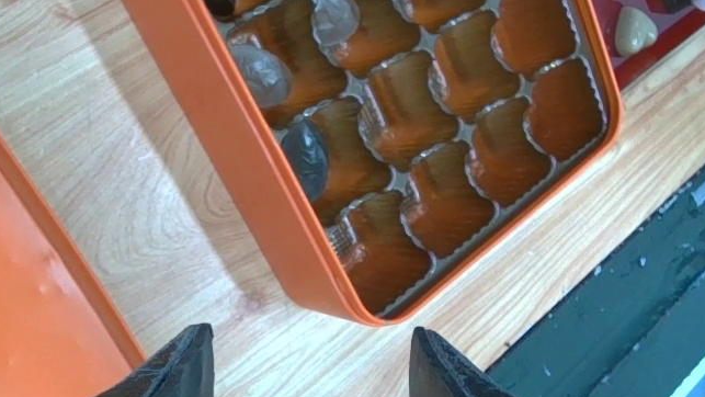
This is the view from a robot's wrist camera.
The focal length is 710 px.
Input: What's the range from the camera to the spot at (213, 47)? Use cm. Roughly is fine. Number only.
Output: 25
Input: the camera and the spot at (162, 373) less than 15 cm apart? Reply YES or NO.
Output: YES
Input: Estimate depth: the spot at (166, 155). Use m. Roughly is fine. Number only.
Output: 0.30
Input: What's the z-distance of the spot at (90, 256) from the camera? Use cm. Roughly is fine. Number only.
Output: 28
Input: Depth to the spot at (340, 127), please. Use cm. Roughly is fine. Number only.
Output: 30
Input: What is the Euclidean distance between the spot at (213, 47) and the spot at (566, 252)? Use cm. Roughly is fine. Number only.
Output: 27
